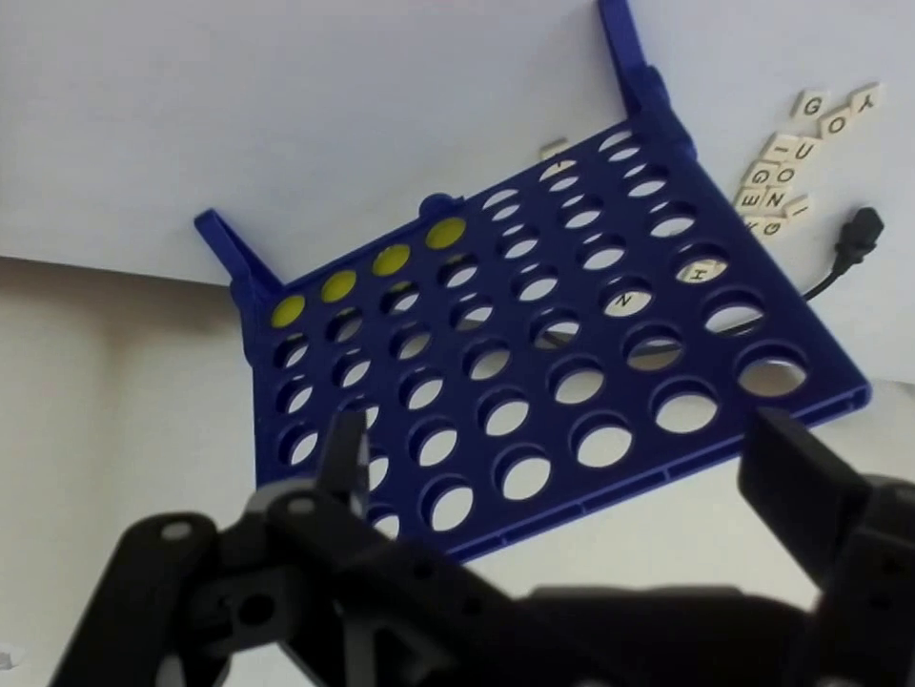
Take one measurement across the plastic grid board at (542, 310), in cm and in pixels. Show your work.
True size ≈ 25.1 cm
Edges: (255, 415), (750, 235)
Size in the image = sqrt((750 - 255)^2 + (415 - 235)^2) = 527 px
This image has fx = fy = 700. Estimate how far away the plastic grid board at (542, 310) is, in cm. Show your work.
Distance from the camera = focal length * true size / size in the image = 700 * 25.1 / 527 = 33.3 cm
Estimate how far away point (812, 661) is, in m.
0.074
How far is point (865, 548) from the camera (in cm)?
9.6
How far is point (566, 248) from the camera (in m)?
0.336
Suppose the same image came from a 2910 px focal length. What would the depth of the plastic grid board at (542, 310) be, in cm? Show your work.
Distance from the camera = focal length * true size / size in the image = 2910 * 25.1 / 527 = 138.6 cm
